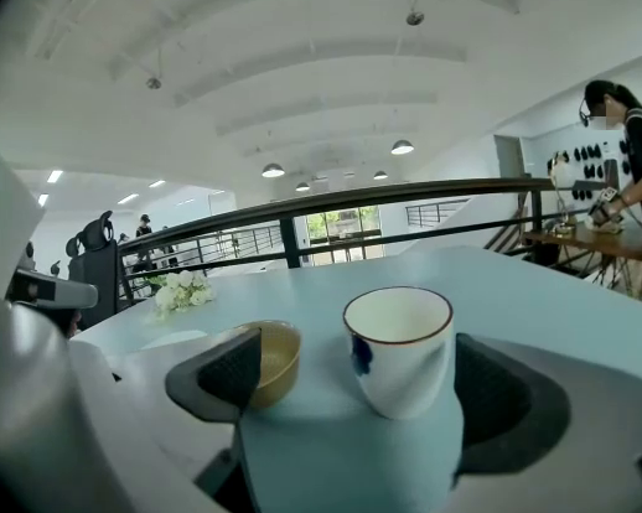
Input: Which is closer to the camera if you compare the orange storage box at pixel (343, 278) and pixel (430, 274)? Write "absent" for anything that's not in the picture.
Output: absent
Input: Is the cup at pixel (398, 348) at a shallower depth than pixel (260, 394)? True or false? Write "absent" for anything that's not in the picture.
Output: True.
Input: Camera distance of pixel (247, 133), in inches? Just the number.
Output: 152.0
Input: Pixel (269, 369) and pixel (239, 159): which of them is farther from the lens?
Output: pixel (239, 159)
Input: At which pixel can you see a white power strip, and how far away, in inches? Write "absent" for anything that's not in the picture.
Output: absent
